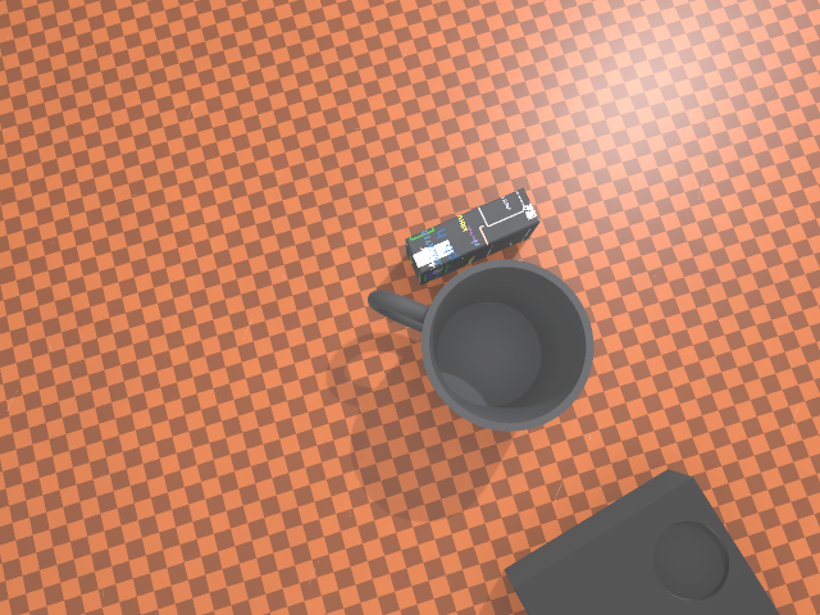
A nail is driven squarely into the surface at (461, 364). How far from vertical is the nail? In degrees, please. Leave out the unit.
0

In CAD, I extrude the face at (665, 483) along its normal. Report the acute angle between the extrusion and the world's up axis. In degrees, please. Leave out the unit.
90

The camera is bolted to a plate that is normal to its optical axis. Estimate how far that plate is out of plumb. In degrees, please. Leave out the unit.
81

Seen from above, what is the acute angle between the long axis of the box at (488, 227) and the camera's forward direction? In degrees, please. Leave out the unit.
71

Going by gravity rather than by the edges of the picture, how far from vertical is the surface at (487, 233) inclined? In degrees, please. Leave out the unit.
90

